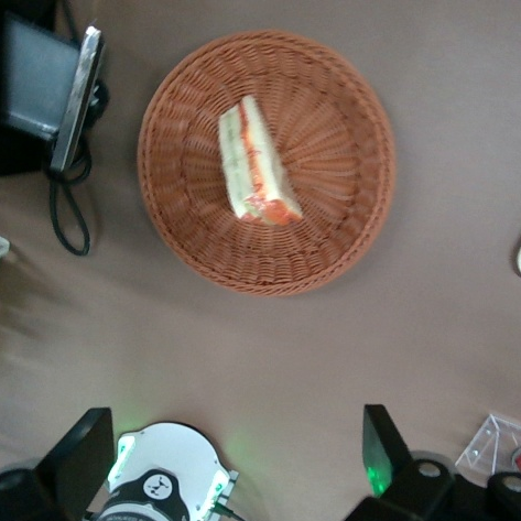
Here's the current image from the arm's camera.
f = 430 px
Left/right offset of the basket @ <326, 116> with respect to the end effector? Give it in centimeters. right 4.9
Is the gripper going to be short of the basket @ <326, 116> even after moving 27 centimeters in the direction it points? Yep
